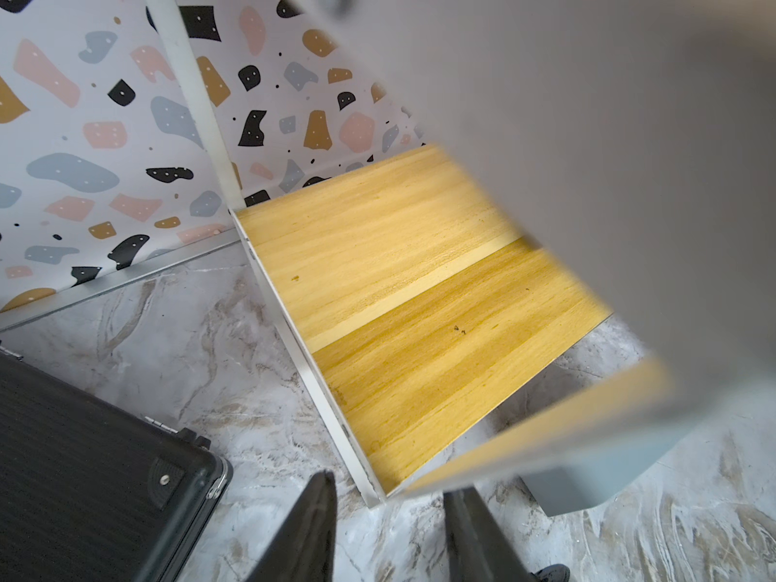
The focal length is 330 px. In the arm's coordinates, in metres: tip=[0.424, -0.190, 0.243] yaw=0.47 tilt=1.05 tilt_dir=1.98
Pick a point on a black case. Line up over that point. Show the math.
Black case: pixel (54, 504)
Where the gripper would land: (364, 517)
Gap right in the image ≈ -0.212 m
Gap up in the image ≈ 0.005 m
Image right, in the arm's axes = (cos(yaw), sin(yaw)) = (cos(0.47), sin(0.47)) = (0.892, 0.453)
Image up, in the arm's axes = (-sin(yaw), cos(yaw)) = (-0.453, 0.892)
Move = gap right × image right + gap up × image up = -0.212 × (0.892, 0.453) + 0.005 × (-0.453, 0.892) = (-0.191, -0.092) m
New position = tip + move = (0.424, -0.190) + (-0.191, -0.092) = (0.233, -0.282) m
Distance to move = √((-0.191)² + (-0.092)²) = 0.212 m
Lined up before moving (within 0.02 m)? 0.212 ≥ 0.02, so no
